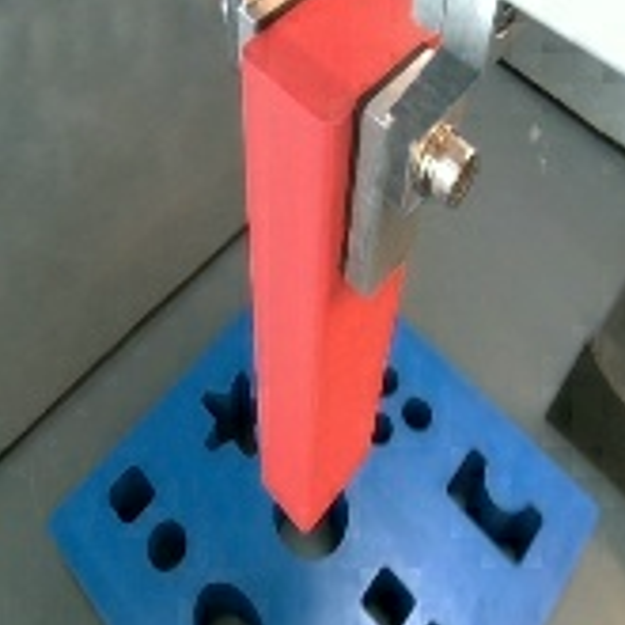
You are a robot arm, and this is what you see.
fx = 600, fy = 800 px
- Which is farther out, the spot at (240, 240) or the spot at (392, 441)?
[1] the spot at (240, 240)
[2] the spot at (392, 441)
- 1
- Depth to the spot at (399, 607), please.
[1] 22cm
[2] 53cm
[3] 34cm
- 3
- Please identify which of the spot at (558, 221) and the spot at (20, 520) is nearest the camera.
[1] the spot at (20, 520)
[2] the spot at (558, 221)
- 1
- Of the two, the spot at (168, 92) and the spot at (28, 551), which is closest to the camera?
[1] the spot at (28, 551)
[2] the spot at (168, 92)
- 1
